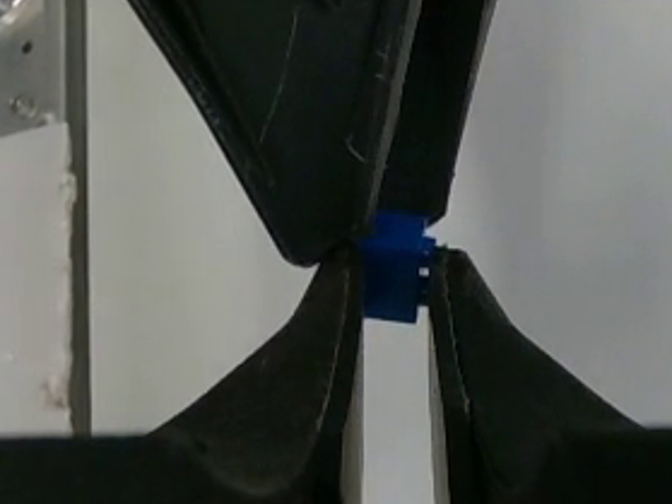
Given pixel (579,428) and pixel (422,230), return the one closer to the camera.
pixel (579,428)
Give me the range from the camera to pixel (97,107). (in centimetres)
44.4
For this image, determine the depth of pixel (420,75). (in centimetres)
17.1
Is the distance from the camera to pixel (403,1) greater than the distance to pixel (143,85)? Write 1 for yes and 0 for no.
0
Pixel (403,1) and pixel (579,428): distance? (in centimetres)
6.8
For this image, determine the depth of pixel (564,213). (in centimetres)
35.3
